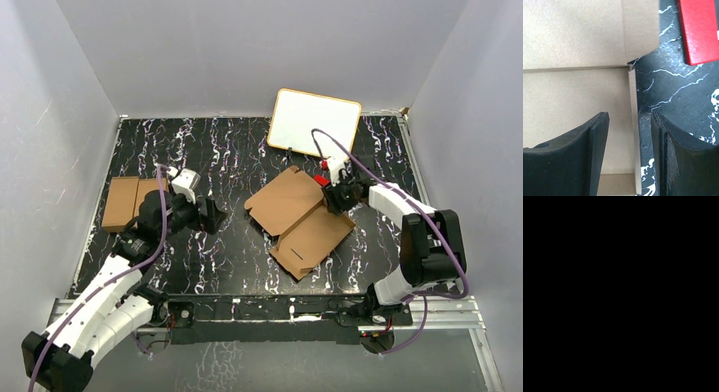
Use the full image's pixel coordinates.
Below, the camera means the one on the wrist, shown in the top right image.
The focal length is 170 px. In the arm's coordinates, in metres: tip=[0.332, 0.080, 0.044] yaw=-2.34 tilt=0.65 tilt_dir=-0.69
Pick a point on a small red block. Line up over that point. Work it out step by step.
Small red block: pixel (698, 28)
Where the gripper would land: (631, 105)
Offset right in the picture ≈ 0.060 m
Offset up in the picture ≈ 0.076 m
Picture right, in the arm's axes = (cos(yaw), sin(yaw)) = (cos(-2.34), sin(-2.34)) = (-0.696, -0.718)
Picture up, in the arm's axes = (-sin(yaw), cos(yaw)) = (0.718, -0.696)
Move = offset right * picture right + offset up * picture up = 0.060 * (-0.696, -0.718) + 0.076 * (0.718, -0.696) = (0.013, -0.096) m
Target = tip + move = (0.332, 0.080) + (0.013, -0.096) = (0.345, -0.016) m
Length of the move = sqrt(0.013^2 + (-0.096)^2) = 0.097 m
Lined up to begin with (within 0.02 m)? 0.097 >= 0.02, so no
